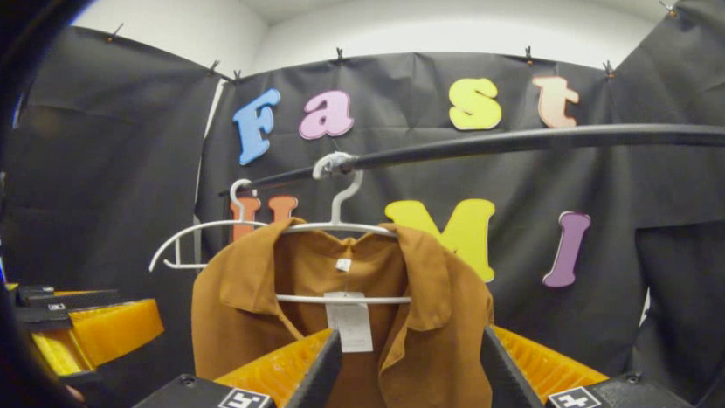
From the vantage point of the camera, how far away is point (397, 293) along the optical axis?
308 mm

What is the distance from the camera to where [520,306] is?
747 mm

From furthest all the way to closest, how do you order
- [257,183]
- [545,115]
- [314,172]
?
[545,115]
[257,183]
[314,172]

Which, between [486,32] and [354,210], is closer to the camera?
[354,210]

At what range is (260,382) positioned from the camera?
8.4 centimetres

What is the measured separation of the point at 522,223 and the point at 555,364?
851mm

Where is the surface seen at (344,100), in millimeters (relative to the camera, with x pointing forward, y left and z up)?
(1062, 86, 472)

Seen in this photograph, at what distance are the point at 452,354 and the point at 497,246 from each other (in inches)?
25.10

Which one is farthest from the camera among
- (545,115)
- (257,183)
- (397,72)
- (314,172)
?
(397,72)

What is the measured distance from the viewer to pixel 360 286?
0.32 m

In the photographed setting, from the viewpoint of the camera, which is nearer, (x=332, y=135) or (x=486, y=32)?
(x=332, y=135)

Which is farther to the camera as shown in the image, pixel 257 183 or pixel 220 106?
pixel 220 106

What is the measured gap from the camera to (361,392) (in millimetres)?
267

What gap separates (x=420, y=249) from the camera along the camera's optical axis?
0.29 metres

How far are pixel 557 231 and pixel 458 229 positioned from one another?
349 mm

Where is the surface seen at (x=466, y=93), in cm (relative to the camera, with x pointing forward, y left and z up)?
(98.6, -39.4, 51.7)

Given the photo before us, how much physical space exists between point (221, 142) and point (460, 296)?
1.18m

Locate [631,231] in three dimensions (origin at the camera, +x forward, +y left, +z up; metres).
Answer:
(0.636, -0.942, -0.093)

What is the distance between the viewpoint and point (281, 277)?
0.30m

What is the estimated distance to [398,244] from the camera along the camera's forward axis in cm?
31.1

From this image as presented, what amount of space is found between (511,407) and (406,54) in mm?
1340

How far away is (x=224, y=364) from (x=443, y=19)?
2253mm

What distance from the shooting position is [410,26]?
157.8 cm
